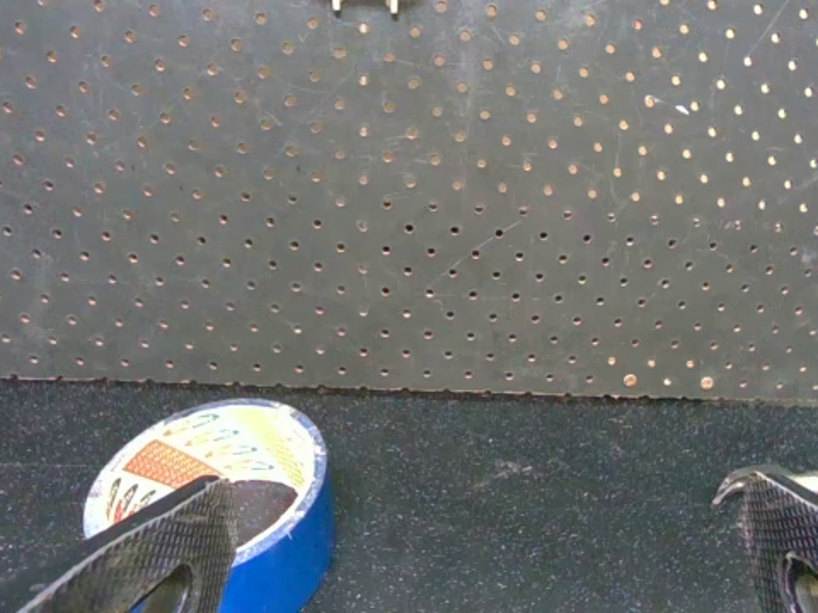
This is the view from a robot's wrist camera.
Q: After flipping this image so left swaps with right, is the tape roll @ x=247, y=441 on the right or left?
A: right
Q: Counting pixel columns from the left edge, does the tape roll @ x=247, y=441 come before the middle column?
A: yes
